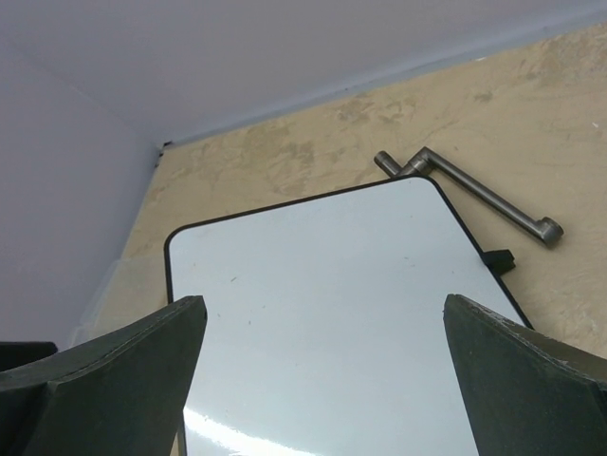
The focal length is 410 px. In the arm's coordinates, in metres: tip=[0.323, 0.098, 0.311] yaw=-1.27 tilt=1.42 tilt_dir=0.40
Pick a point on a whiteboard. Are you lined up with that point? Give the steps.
Whiteboard: at (326, 273)
Spot straight below the gripper: (508, 419)
Error right in the picture: about -0.113 m
Error up in the picture: about 0.125 m
Picture right, in the arm's axes = (cos(yaw), sin(yaw)) = (cos(-1.27), sin(-1.27)) = (0.296, -0.955)
Picture up, in the arm's axes = (-sin(yaw), cos(yaw)) = (0.955, 0.296)
Move = error right * picture right + error up * picture up = -0.113 * (0.296, -0.955) + 0.125 * (0.955, 0.296) = (0.086, 0.145) m
Target = tip + move = (0.323, 0.098) + (0.086, 0.145) = (0.409, 0.243) m
Distance to move = sqrt(0.086^2 + 0.145^2) = 0.169 m
Lined up (within 0.02 m)? 0.169 >= 0.02, so no
